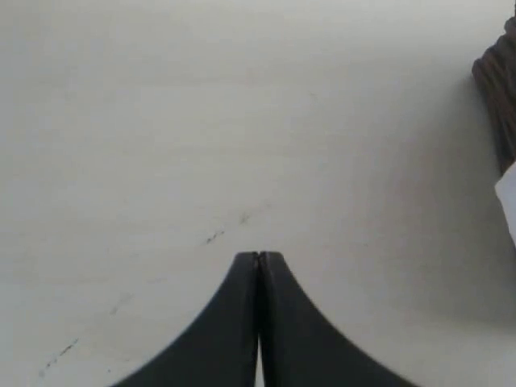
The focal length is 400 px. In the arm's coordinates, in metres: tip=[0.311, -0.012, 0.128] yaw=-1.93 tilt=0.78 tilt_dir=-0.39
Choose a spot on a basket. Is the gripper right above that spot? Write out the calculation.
Basket: pixel (495, 89)
Going straight down, the gripper lands at: (252, 321)
Error right in the image: about 0.180 m
Error up in the image: about 0.161 m
Image right, in the arm's axes = (cos(yaw), sin(yaw)) = (cos(-1.93), sin(-1.93)) = (-0.352, -0.936)
Image up, in the arm's axes = (-sin(yaw), cos(yaw)) = (0.936, -0.352)
Move = error right * image right + error up * image up = 0.180 * (-0.352, -0.936) + 0.161 * (0.936, -0.352) = (0.087, -0.225) m
Target = tip + move = (0.311, -0.012) + (0.087, -0.225) = (0.398, -0.237) m
Length of the move = sqrt(0.087^2 + (-0.225)^2) = 0.241 m
Lined up (within 0.02 m)? 0.241 >= 0.02, so no
